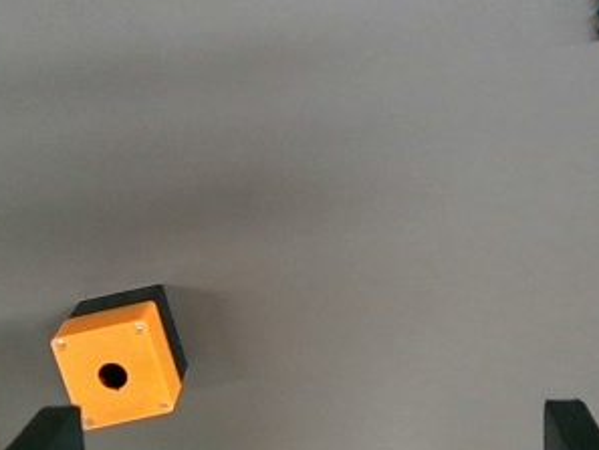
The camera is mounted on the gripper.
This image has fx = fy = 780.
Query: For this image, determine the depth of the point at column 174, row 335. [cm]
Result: Maybe 64.5 cm.
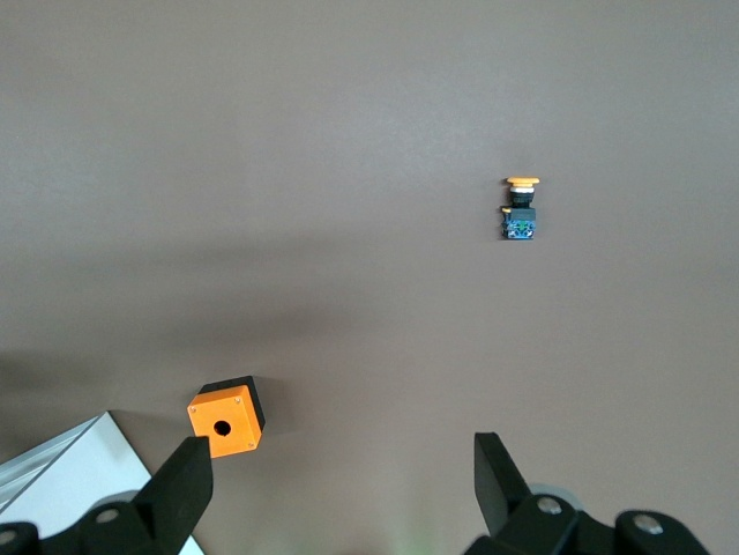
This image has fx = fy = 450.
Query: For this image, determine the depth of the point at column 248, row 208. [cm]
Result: Maybe 57.0 cm.
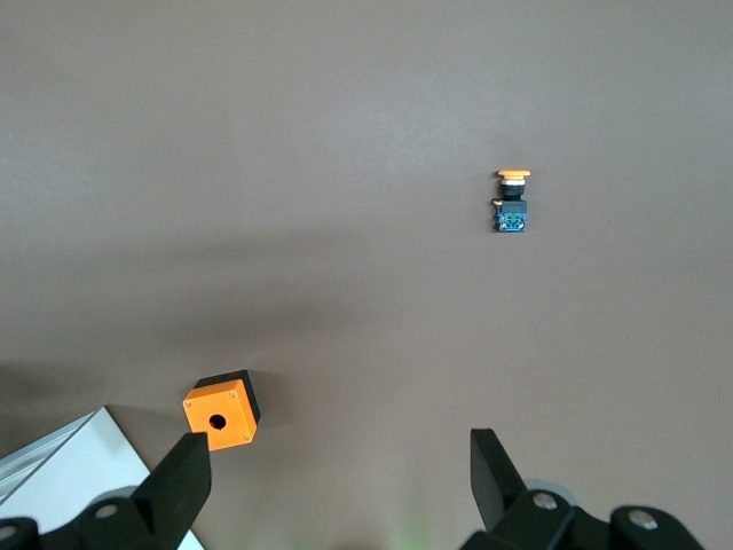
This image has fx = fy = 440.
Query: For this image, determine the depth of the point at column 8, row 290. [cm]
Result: Maybe 58.3 cm.
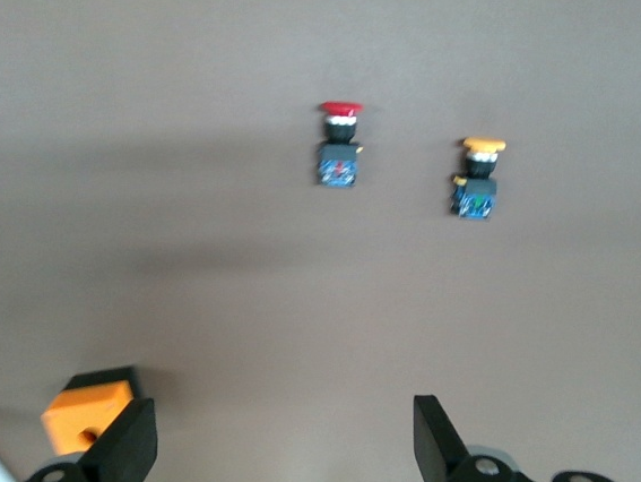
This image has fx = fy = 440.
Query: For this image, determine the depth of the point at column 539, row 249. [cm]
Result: Maybe 48.3 cm.
